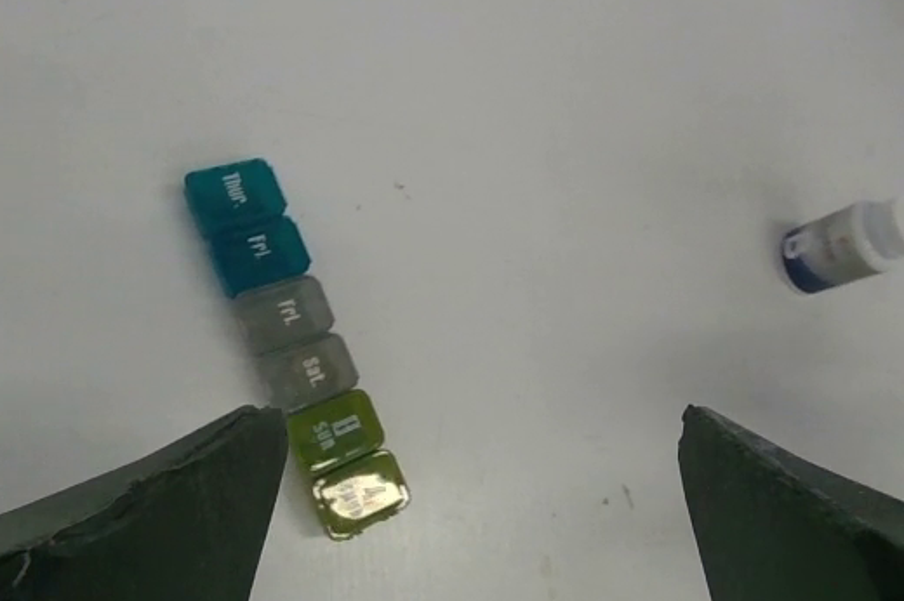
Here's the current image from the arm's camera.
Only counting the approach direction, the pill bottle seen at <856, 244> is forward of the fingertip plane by 25.4 cm.
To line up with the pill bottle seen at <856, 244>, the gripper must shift right.
